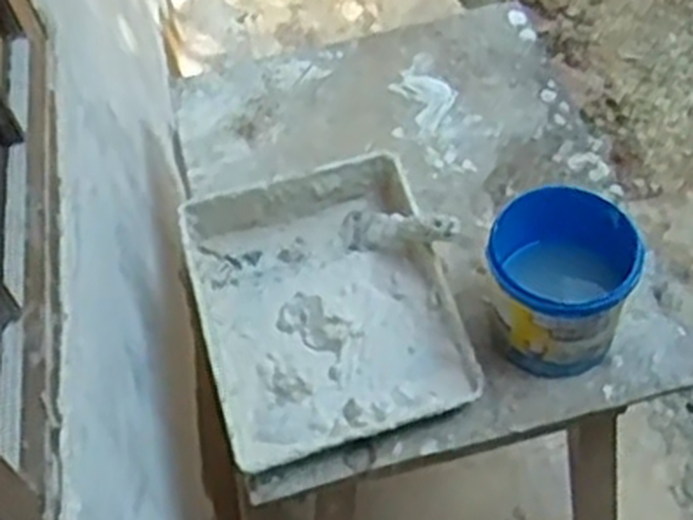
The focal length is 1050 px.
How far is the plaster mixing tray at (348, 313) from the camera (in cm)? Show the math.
Edge pixels: (293, 177), (363, 439)
True size ~ 32.0 cm
Size in the image = sqrt((363 - 293)**2 + (439 - 177)**2) = 271 px
Distance from the camera = focal length * true size / size in the image = 1050 * 32.0 / 271 = 124.0 cm
